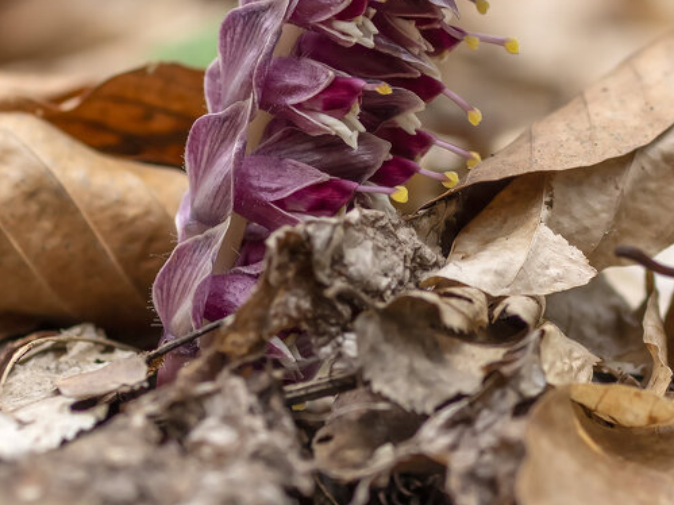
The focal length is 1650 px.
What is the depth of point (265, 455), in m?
0.176
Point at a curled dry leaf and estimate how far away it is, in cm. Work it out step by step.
Location: (327, 278)
Edge pixels: (211, 346), (413, 232)
Size in pixels = √((413 - 211)² + (346 - 232)²) = 232 px
Real size ≈ 2.7 cm
Distance from the camera = focal length · real size / size in pixels = 1650 · 2.7 / 232 = 19.2 cm
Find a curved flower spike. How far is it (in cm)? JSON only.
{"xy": [345, 56], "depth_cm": 21.4}
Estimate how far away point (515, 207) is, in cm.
22.2
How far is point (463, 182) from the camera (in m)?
0.223
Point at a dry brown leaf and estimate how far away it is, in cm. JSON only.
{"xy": [626, 99], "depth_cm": 24.1}
